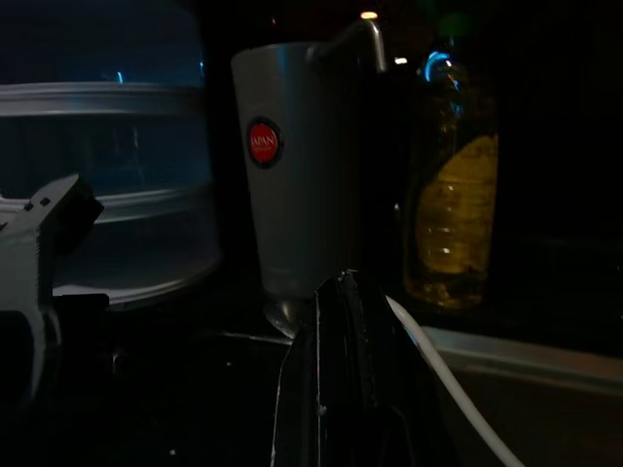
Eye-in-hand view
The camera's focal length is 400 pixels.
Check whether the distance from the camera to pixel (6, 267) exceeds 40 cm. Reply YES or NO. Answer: NO
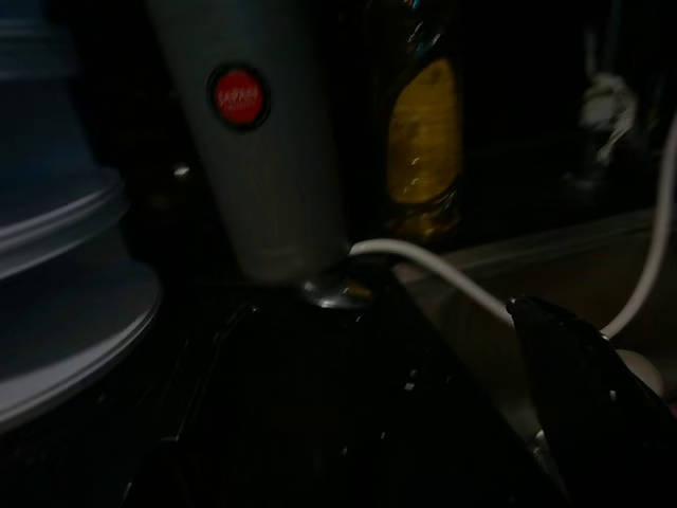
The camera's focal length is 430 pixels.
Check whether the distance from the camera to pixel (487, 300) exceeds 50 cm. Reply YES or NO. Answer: NO
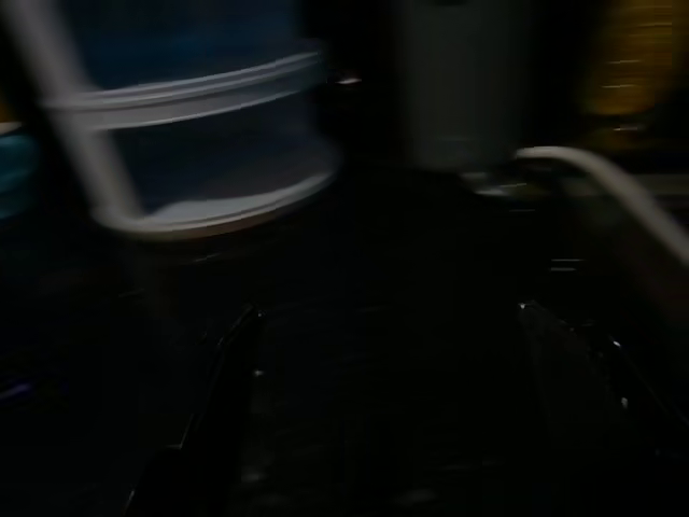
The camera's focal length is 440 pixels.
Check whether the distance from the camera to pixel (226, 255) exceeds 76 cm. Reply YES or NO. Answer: NO
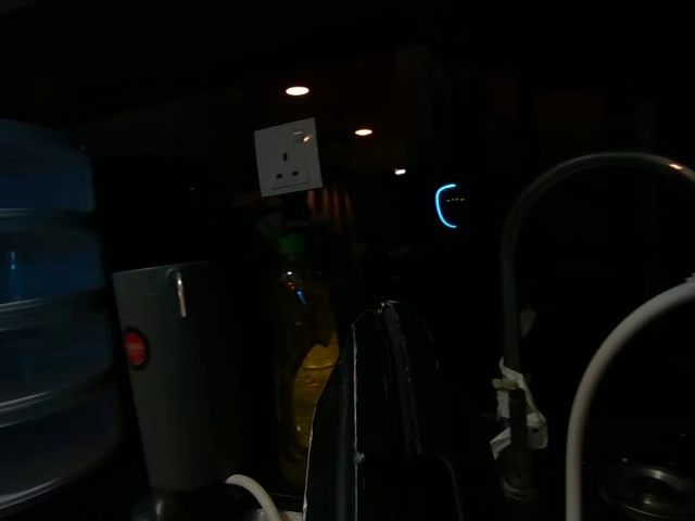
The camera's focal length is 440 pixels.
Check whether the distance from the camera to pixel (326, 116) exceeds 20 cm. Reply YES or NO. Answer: YES
